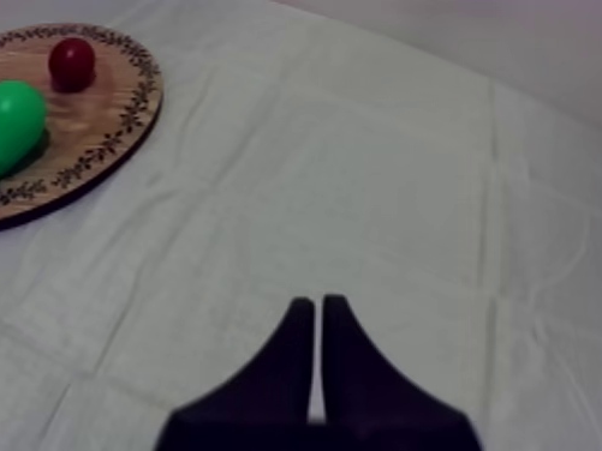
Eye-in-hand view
Operator: Would you say the point at (528, 283) is behind the point at (582, 178), depth-wise, from the camera's view? Format: JSON
Robot: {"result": false}
Operator: Report the depth value at the point at (397, 108). (Unit: centimeters) A rough figure will do. Format: JSON
Robot: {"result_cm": 48}
Operator: How far into the scene is the point at (340, 373), counting from the camera? (Unit: centimeters) A rough figure will do. Format: JSON
Robot: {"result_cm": 8}
Operator: Next: depth of the point at (358, 98) minus depth of the point at (506, 246). (Unit: centimeters) A rough figure will do. Format: JSON
Robot: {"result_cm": 10}
Operator: Is the separation between the point at (496, 378) and the camera under 65 centimeters? Format: JSON
Robot: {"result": true}
